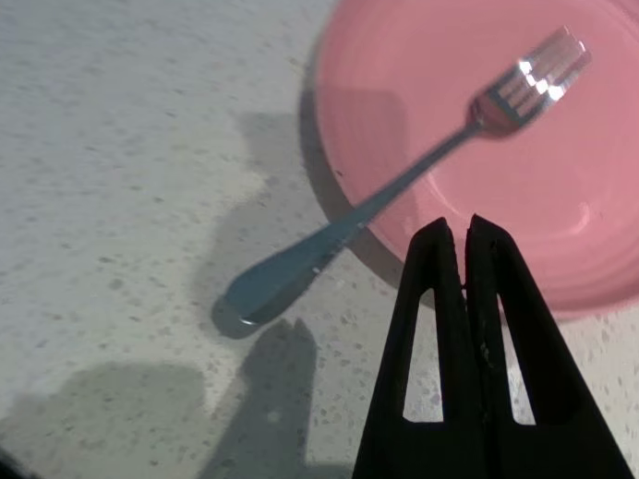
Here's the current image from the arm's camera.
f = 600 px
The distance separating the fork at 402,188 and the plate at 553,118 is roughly 8 centimeters.
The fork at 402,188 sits 25 centimeters from the camera.
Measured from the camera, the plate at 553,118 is 27 centimeters away.
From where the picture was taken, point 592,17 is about 28 centimeters away.
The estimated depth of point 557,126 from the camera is 27 centimeters.
